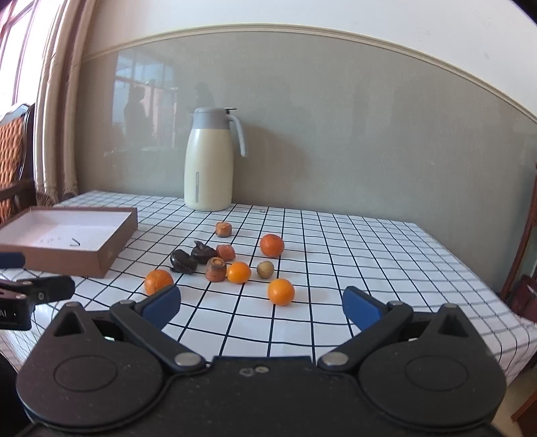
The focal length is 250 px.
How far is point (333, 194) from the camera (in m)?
0.73
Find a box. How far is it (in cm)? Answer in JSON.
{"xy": [79, 241], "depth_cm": 40.6}
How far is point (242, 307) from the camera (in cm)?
30.5
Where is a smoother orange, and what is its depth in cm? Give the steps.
Location: (239, 272)
Opposite edges: (227, 271), (250, 273)
Apparent span = √((250 - 227)² + (273 - 271)²) = 23 px
Actual span ≈ 3.3 cm
Depth = focal length × actual span / apparent span = 250 × 3.3 / 23 = 35.9 cm
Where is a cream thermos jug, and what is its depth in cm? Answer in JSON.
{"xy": [209, 148], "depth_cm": 59.9}
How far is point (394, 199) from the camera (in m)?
0.71
